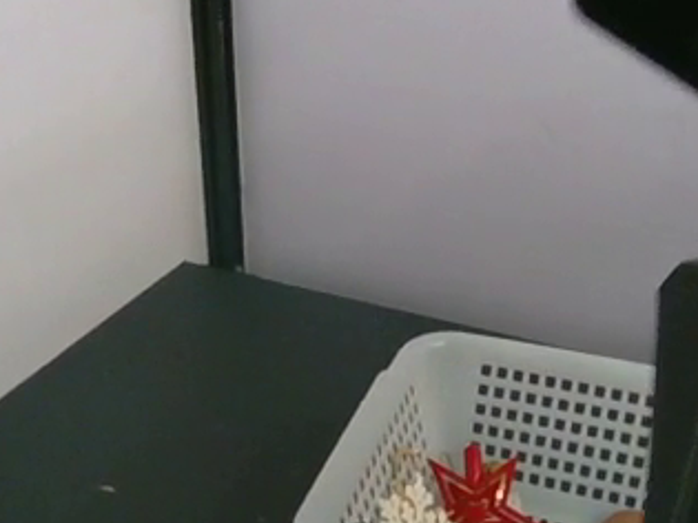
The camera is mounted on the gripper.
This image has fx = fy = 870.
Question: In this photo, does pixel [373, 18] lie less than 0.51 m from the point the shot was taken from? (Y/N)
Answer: N

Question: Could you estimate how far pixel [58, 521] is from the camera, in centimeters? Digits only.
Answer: 56.4

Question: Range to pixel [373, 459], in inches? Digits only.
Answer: 19.3

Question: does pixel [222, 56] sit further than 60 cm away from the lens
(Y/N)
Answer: Y

